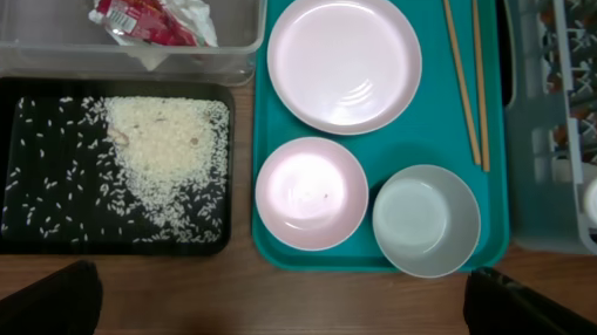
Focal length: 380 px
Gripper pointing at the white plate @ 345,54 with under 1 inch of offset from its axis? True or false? False.
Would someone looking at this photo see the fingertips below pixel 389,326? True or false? False.
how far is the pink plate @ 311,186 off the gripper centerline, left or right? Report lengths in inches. Right by 1.2 inches.
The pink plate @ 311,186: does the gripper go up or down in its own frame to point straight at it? Down.
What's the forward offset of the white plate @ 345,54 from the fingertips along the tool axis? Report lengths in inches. 16.0 inches.
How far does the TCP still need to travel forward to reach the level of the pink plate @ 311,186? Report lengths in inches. 12.3 inches.
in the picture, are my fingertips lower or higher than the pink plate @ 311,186 Lower.
